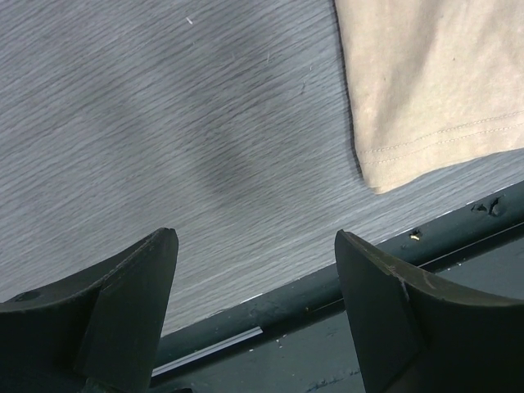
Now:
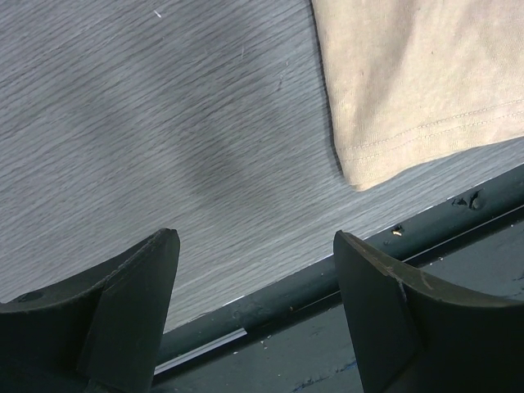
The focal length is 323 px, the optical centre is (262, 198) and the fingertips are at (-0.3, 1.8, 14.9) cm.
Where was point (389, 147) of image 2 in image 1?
[409, 150]
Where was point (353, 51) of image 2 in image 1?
[375, 58]
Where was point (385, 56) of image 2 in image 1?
[407, 62]
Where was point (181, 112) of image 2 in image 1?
[208, 113]
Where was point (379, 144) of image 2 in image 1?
[399, 148]
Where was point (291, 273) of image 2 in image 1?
[308, 273]
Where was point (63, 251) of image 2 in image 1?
[91, 244]
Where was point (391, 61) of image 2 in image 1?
[413, 67]
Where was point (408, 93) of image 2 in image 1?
[430, 98]
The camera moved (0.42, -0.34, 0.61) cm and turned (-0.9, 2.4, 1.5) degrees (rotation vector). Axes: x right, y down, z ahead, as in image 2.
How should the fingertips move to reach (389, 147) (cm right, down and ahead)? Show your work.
Same point in image 1: (409, 150)
Lens distortion: small
Without the rotation = (409, 150) rotated by (0.9, -2.4, -1.5) degrees = (392, 142)
Shift in y = 142 - 147 = -5 px, too small to triangulate
Estimated depth ≈ 18.1 cm
Right of the camera = (x - centre x) * depth / focal length = (389 - 262) * 18.1 / 323 = 7.1 cm
Down from the camera = (y - centre y) * depth / focal length = (147 - 198) * 18.1 / 323 = -2.9 cm
Offset = (right, down, depth) - fingertips = (7.1, -2.9, 18.1) - (-0.3, 1.8, 14.9) = (7.4, -4.7, 3.2) cm
Between the fingers? no
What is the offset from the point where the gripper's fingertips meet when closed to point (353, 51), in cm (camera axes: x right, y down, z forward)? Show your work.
Same point in image 1: (375, 58)
Lens distortion: small
Without the rotation = (375, 58) rotated by (0.9, -2.4, -1.5) degrees = (357, 51)
Shift in x = 357 - 353 = 4 px, too small to triangulate
Estimated depth ≈ 16.6 cm
Right of the camera = (x - centre x) * depth / focal length = (353 - 262) * 16.6 / 323 = 4.7 cm
Down from the camera = (y - centre y) * depth / focal length = (51 - 198) * 16.6 / 323 = -7.6 cm
Offset = (right, down, depth) - fingertips = (4.7, -7.6, 16.6) - (-0.3, 1.8, 14.9) = (5.0, -9.4, 1.7) cm
Between the fingers? no
